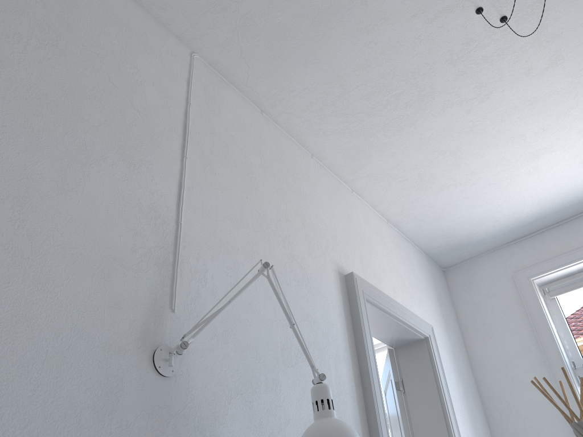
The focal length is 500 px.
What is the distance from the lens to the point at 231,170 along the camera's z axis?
2211mm

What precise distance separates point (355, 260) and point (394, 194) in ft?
2.36

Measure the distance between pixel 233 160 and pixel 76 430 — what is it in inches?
53.0

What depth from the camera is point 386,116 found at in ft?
9.19

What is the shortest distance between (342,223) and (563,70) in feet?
4.64

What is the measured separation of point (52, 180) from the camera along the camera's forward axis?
56.1 inches

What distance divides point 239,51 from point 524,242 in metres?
2.69

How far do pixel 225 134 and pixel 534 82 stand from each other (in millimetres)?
1671

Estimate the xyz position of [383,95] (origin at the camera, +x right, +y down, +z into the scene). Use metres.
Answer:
(0.49, -0.67, 2.68)

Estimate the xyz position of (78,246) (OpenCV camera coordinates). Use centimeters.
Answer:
(-59, 7, 140)

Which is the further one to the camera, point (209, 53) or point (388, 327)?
point (388, 327)

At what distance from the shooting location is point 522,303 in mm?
3675

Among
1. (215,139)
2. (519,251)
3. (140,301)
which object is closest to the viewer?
(140,301)

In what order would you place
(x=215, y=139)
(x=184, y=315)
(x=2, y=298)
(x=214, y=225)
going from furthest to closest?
(x=215, y=139) > (x=214, y=225) > (x=184, y=315) > (x=2, y=298)

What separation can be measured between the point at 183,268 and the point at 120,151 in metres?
0.45

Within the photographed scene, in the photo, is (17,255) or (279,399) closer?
(17,255)

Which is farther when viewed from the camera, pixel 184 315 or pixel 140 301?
pixel 184 315

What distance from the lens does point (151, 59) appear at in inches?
81.8

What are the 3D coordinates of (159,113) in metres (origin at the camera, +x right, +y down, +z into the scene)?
(-0.51, -0.43, 1.97)

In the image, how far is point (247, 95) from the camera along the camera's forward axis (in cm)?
262

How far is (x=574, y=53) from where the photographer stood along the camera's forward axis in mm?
2550

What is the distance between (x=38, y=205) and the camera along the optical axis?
4.45ft

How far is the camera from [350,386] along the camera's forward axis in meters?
2.24
